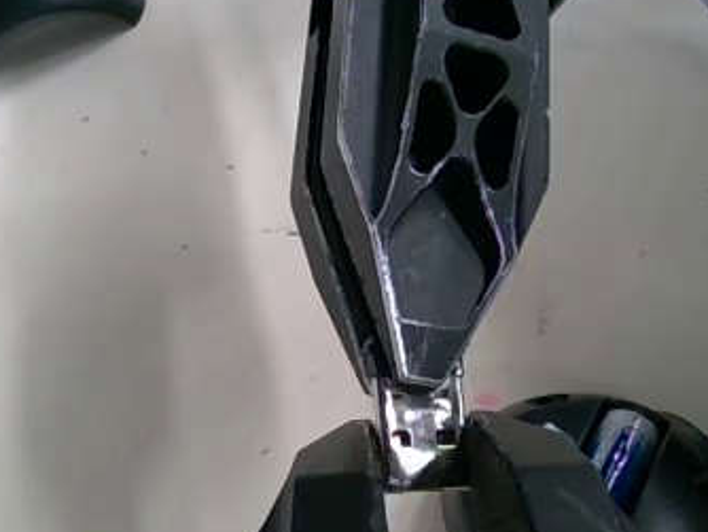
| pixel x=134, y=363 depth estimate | 22.4 cm |
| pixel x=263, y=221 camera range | 25.3 cm |
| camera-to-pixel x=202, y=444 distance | 20.5 cm |
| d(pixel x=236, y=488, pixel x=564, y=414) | 7.9 cm |
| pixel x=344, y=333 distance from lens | 11.0 cm |
